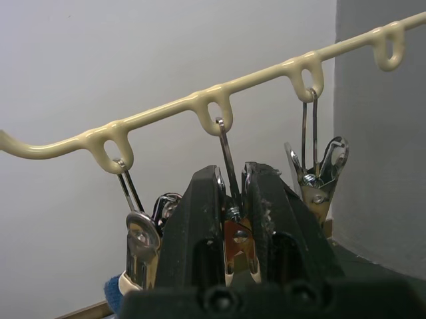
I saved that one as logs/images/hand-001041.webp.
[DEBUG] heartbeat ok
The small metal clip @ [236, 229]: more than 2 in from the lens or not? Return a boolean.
true
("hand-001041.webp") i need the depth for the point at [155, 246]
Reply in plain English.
Looking through the camera, the point at [155, 246] is about 4.6 in away.
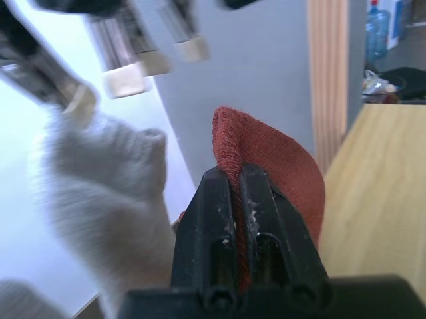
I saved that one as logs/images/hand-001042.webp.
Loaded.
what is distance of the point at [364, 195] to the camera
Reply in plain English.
From the lens, the point at [364, 195] is about 10.6 in away.
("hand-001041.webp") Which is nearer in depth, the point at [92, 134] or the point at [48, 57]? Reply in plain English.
In the comparison between the point at [92, 134] and the point at [48, 57], the closer to the camera is the point at [92, 134].
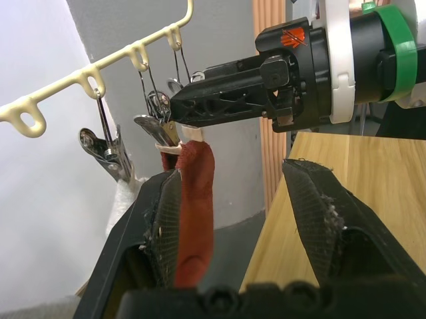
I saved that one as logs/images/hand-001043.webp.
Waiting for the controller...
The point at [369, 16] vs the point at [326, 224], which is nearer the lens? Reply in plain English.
Of the point at [326, 224] and the point at [369, 16], the one nearer the lens is the point at [326, 224].
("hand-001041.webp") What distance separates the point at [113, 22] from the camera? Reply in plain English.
Looking through the camera, the point at [113, 22] is about 26.2 in away.
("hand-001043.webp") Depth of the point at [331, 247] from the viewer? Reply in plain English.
The range from the camera to the point at [331, 247] is 2.7 in.
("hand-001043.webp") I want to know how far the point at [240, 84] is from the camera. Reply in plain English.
The point at [240, 84] sits 5.5 in from the camera.
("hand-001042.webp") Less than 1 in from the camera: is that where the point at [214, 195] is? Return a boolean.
false
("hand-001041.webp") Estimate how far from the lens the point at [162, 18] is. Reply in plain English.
The range from the camera to the point at [162, 18] is 27.1 in.
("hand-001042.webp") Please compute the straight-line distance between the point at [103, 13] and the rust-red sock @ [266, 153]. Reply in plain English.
In the real scene, the point at [103, 13] and the rust-red sock @ [266, 153] are separated by 3.7 in, point to point.
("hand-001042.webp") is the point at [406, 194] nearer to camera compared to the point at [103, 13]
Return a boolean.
false
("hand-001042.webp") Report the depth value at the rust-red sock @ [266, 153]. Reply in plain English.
The rust-red sock @ [266, 153] is at a depth of 4.5 in.
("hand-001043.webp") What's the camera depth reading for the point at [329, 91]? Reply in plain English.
The estimated depth of the point at [329, 91] from the camera is 5.5 in.
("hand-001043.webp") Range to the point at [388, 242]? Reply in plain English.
The point at [388, 242] appears at a camera distance of 2.4 in.
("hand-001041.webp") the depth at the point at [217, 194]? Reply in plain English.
Judging by eye, the point at [217, 194] is 3.2 in from the camera.
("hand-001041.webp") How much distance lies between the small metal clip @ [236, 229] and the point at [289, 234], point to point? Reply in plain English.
From the small metal clip @ [236, 229] to the point at [289, 234] it is 1.3 in.
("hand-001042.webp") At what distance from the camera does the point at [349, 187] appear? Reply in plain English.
The distance between the camera and the point at [349, 187] comes out to 11.1 in.
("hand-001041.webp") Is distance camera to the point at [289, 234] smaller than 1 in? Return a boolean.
false
